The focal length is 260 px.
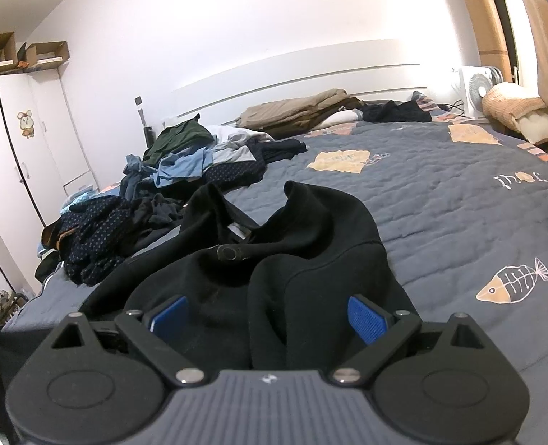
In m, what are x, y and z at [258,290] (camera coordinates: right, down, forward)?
(-0.017, 0.073, 0.284)

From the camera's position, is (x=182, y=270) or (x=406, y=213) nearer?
(x=182, y=270)

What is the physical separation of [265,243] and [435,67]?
73.57 inches

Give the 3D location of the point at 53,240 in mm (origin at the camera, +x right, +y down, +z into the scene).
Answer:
(-609, 42, 552)

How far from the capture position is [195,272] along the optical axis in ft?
1.021

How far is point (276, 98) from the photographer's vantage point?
5.314 ft

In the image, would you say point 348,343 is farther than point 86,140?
No

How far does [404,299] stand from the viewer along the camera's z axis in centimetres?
26.2

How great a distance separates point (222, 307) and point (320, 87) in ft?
5.325

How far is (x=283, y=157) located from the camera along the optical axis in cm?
101.4

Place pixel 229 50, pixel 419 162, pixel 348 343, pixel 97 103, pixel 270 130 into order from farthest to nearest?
pixel 97 103 → pixel 229 50 → pixel 270 130 → pixel 419 162 → pixel 348 343

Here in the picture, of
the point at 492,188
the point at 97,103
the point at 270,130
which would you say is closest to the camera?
the point at 492,188

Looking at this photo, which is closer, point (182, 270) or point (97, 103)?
point (182, 270)

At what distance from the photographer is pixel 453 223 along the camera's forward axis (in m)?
0.380

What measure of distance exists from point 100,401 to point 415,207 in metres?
0.525

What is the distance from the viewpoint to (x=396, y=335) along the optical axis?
0.234 ft

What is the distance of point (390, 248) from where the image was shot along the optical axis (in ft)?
1.279

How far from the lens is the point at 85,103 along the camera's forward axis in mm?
1811

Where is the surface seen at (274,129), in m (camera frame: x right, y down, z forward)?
(0.005, -0.491, 1.349)

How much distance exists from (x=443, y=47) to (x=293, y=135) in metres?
1.334

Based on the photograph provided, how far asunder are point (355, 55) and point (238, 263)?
65.86 inches

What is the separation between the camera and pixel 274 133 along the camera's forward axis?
4.475 ft

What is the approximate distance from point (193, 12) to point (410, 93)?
63.87 inches
